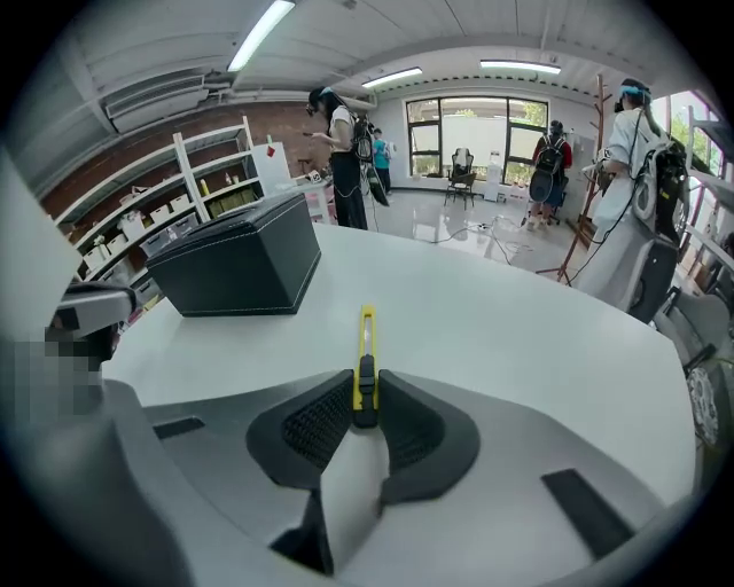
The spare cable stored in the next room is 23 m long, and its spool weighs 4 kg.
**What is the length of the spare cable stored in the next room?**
The spare cable is 23 m long.

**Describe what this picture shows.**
A gripper with black fingers reaches toward a yellow and black utility knife on a white table beside a black box, while people stand in a bright room with shelves and windows behind.

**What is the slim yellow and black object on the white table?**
A utility knife

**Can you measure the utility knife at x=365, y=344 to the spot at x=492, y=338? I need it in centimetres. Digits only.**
10.4

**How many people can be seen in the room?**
Four people

